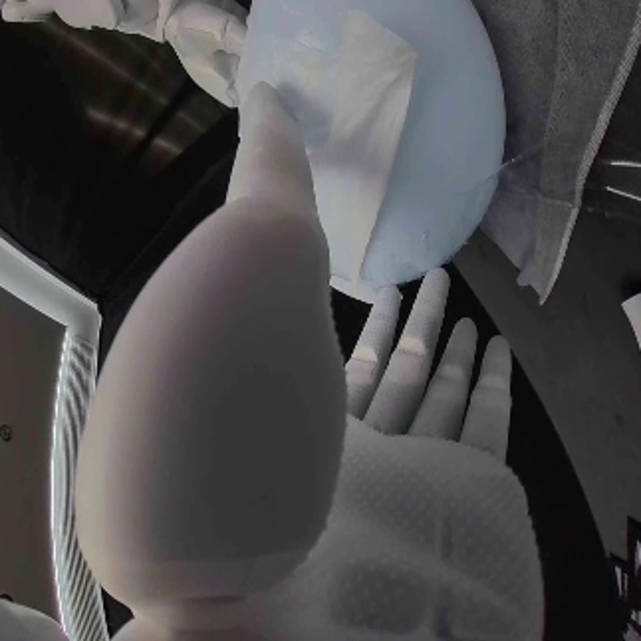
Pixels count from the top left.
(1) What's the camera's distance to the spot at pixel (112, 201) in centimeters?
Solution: 97.3 centimetres
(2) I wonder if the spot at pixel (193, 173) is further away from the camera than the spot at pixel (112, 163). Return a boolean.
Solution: true
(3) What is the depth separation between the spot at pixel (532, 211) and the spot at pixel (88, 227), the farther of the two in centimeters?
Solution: 81.3 centimetres
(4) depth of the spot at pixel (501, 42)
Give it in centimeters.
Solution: 10.4 centimetres
